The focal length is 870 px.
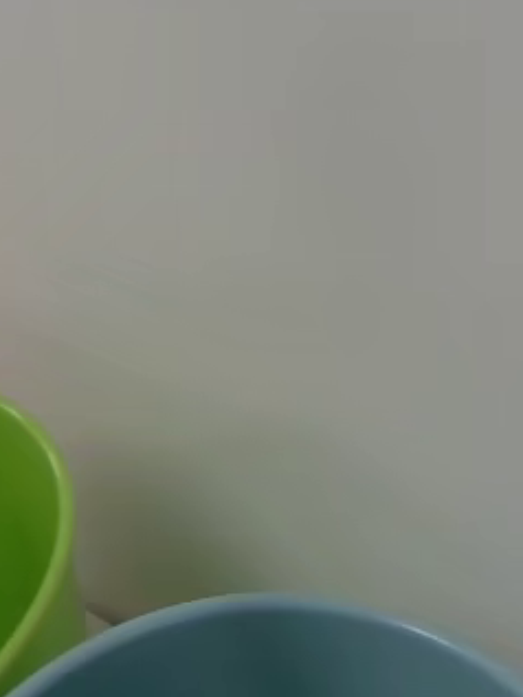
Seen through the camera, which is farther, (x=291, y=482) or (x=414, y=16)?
(x=291, y=482)

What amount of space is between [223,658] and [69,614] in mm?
48

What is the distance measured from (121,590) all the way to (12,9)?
0.289 metres

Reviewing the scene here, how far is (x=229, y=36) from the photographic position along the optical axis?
0.270 m

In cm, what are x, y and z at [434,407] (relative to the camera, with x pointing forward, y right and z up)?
(29.8, 5.8, -2.0)

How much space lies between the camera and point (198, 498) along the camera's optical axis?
39.0cm

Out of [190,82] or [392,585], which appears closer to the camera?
[190,82]

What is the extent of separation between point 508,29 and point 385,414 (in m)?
0.139

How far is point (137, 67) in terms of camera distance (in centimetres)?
29.4

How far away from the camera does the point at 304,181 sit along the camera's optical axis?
280 mm

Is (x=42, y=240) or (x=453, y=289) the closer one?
(x=453, y=289)

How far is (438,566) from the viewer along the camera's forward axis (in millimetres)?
335

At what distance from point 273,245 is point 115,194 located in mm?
71

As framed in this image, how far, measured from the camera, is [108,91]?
1.003 feet

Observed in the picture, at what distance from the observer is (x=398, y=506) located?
0.330m

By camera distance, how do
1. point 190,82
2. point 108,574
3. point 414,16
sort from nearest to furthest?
point 414,16, point 190,82, point 108,574

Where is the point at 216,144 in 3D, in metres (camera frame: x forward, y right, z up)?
(0.291, -0.015, 0.070)

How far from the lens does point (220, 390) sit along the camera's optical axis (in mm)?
350

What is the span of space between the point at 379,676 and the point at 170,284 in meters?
0.162

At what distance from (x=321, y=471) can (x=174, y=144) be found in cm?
13.7

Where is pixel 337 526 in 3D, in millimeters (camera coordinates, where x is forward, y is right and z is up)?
(353, 30, -70)

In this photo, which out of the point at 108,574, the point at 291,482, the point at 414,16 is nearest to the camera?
the point at 414,16

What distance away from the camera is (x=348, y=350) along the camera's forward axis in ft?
0.999
